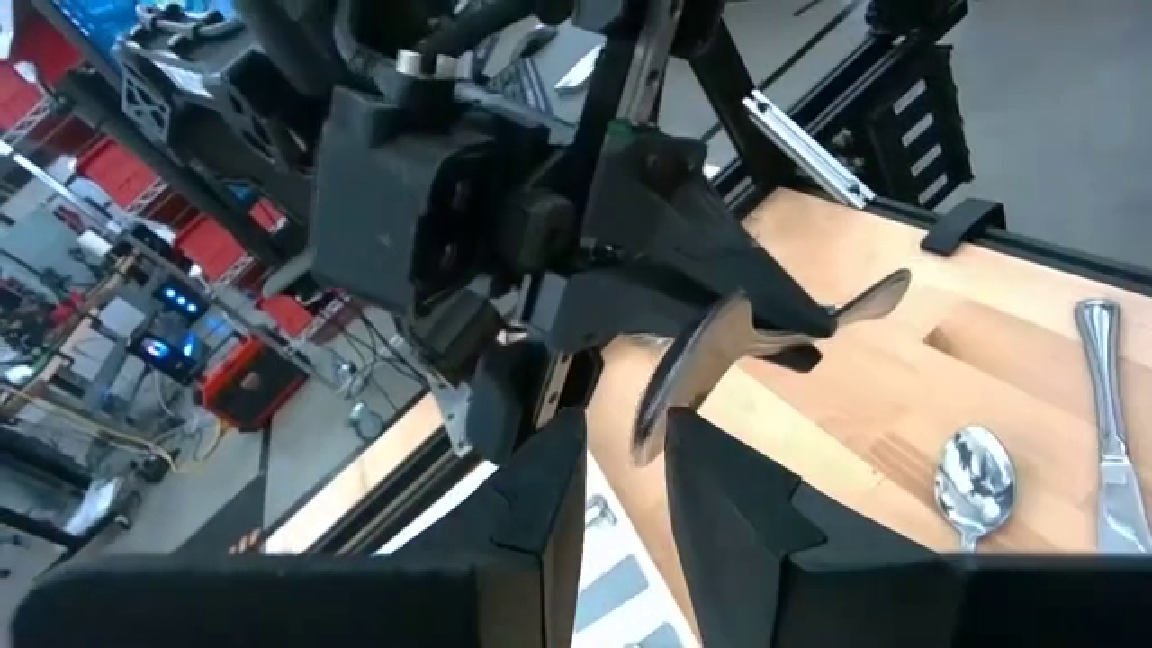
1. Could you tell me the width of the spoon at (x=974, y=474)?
~4 centimeters.
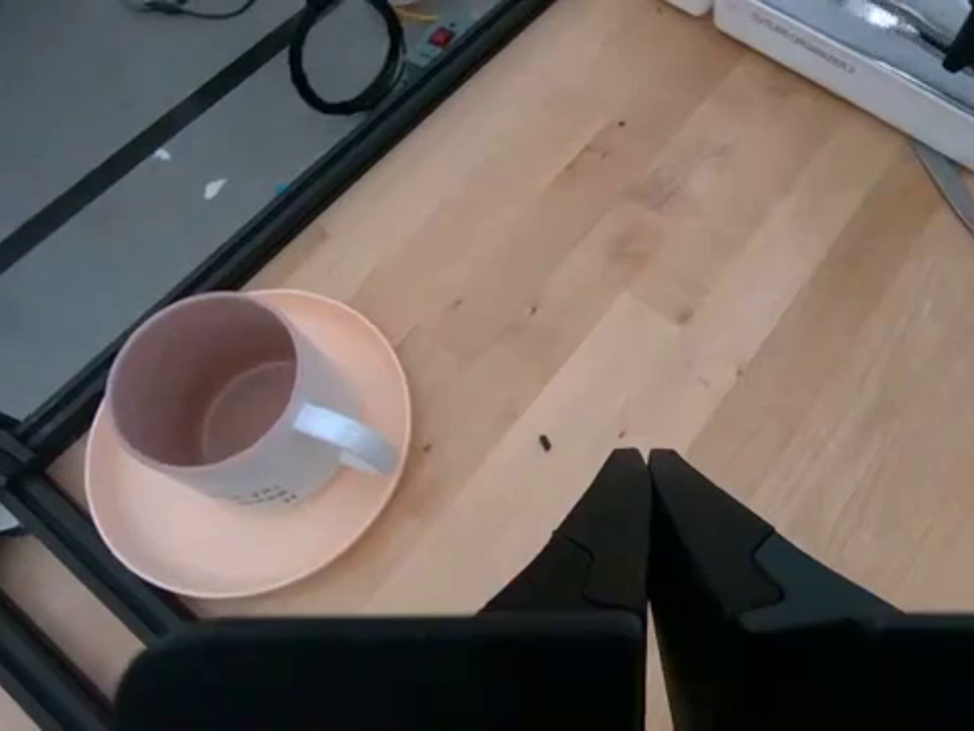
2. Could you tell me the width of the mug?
~9 centimeters.
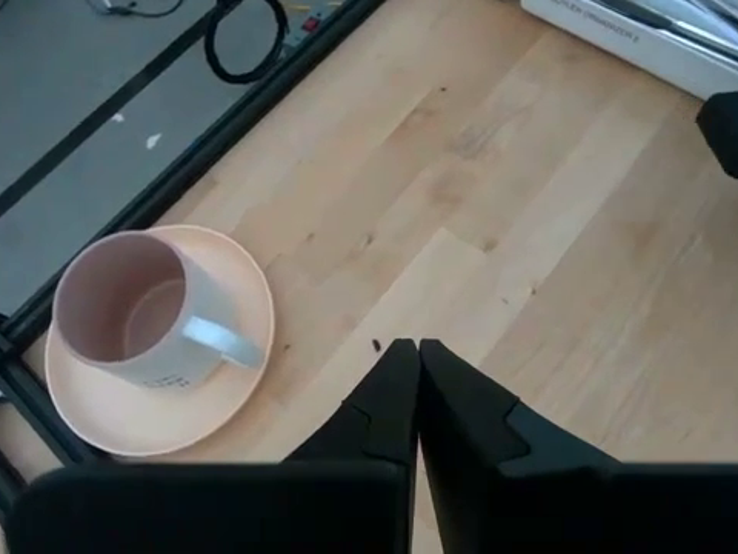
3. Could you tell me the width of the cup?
~12 centimeters.
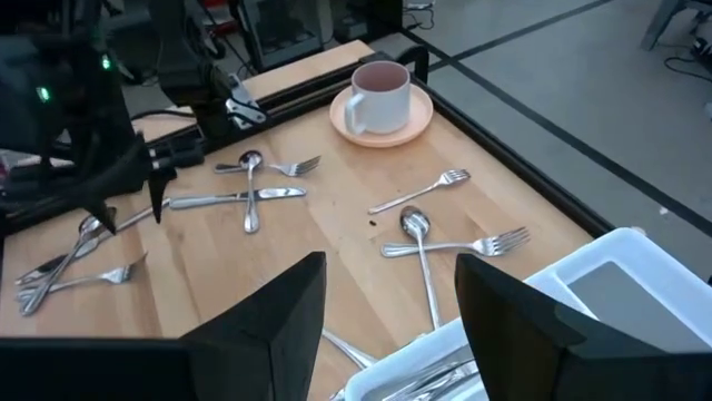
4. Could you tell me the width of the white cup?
~10 centimeters.
